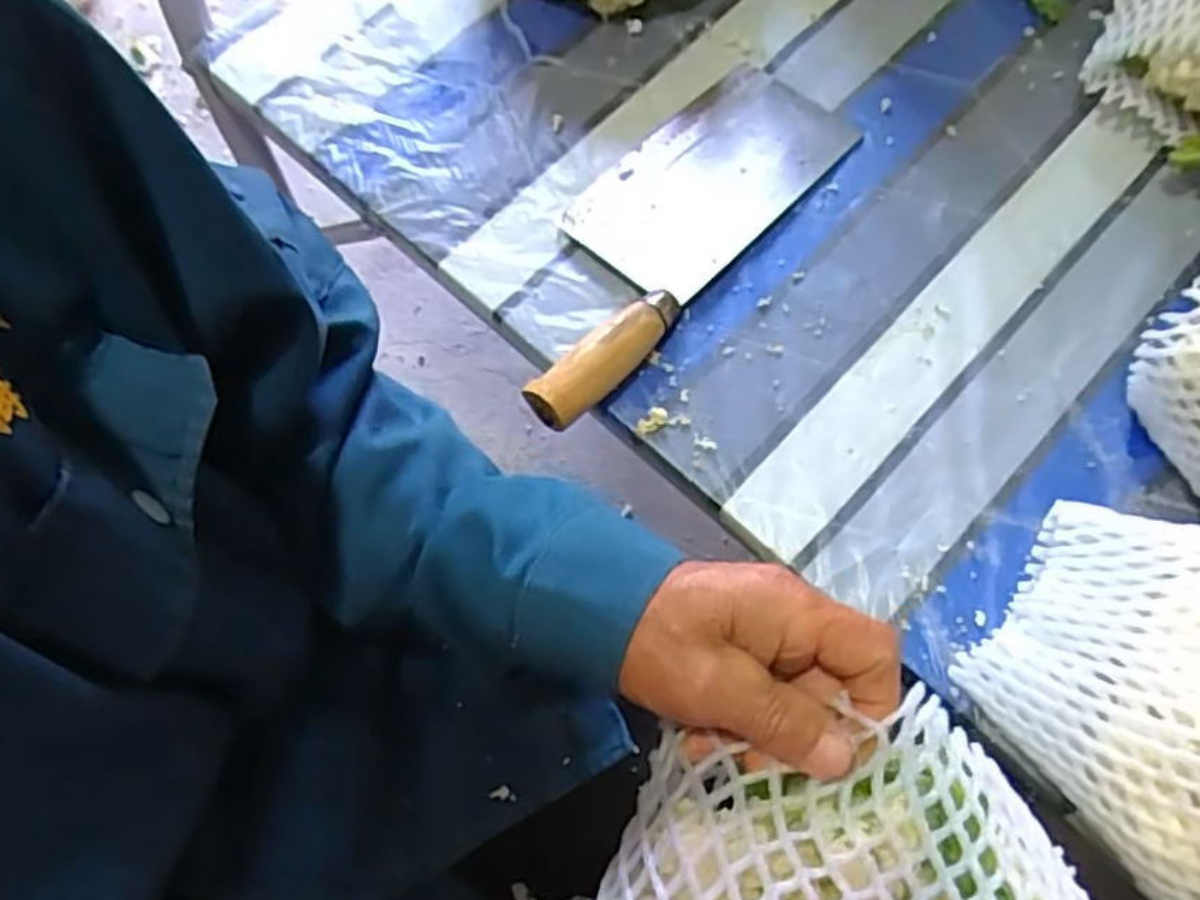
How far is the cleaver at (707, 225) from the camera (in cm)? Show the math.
Opposite edges: (814, 103), (525, 403)
Physical span ≈ 24.1 cm
Span in the image = √((814 − 525)² + (403 − 103)²) = 417 px
Focal length ≈ 850 px
Distance from the camera = focal length × physical span / span in the image = 850 × 24.1 / 417 = 49.1 cm
